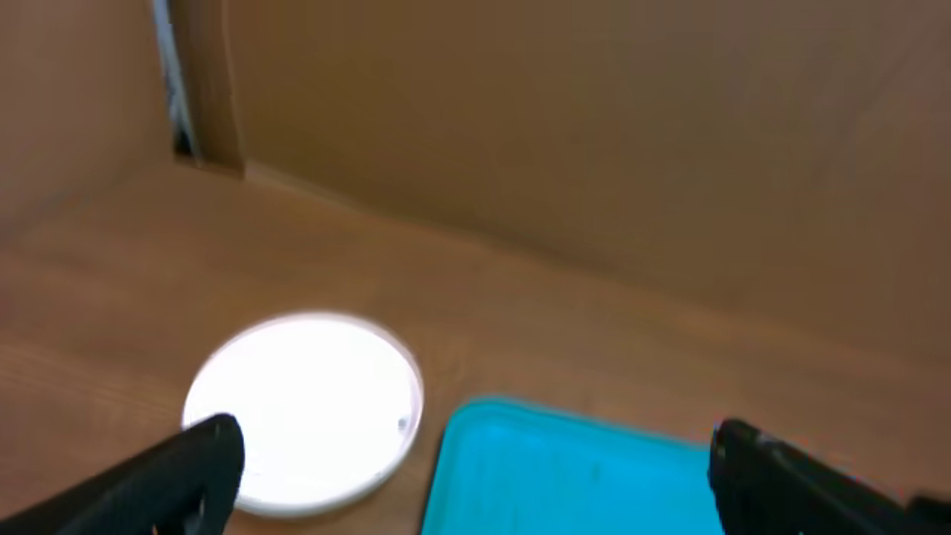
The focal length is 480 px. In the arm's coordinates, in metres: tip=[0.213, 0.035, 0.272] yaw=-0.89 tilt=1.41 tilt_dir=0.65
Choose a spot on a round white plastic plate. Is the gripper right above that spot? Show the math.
Round white plastic plate: pixel (315, 379)
Going straight down, the gripper lands: below the picture
Error right in the picture ≈ -0.090 m
Error up in the picture ≈ 0.242 m
Picture right, in the arm's axes = (cos(yaw), sin(yaw)) = (cos(-0.89), sin(-0.89)) = (0.629, -0.777)
Picture up, in the arm's axes = (-sin(yaw), cos(yaw)) = (0.777, 0.629)
Move = error right * picture right + error up * picture up = -0.090 * (0.629, -0.777) + 0.242 * (0.777, 0.629) = (0.131, 0.222) m
Goal = tip + move = (0.213, 0.035) + (0.131, 0.222) = (0.344, 0.257) m
Length of the move = sqrt(0.131^2 + 0.222^2) = 0.258 m
Lined up (within 0.02 m)? 0.258 >= 0.02, so no
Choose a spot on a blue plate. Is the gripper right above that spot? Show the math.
Blue plate: pixel (546, 473)
Going straight down, the gripper lands: below the picture
Error right in the picture ≈ 0.122 m
Error up in the picture ≈ 0.176 m
Picture right, in the arm's axes = (cos(yaw), sin(yaw)) = (cos(-0.89), sin(-0.89)) = (0.629, -0.777)
Picture up, in the arm's axes = (-sin(yaw), cos(yaw)) = (0.777, 0.629)
Move = error right * picture right + error up * picture up = 0.122 * (0.629, -0.777) + 0.176 * (0.777, 0.629) = (0.213, 0.016) m
Goal = tip + move = (0.213, 0.035) + (0.213, 0.016) = (0.426, 0.051) m
Length of the move = sqrt(0.213^2 + 0.016^2) = 0.214 m
Lined up (within 0.02 m)? 0.214 >= 0.02, so no
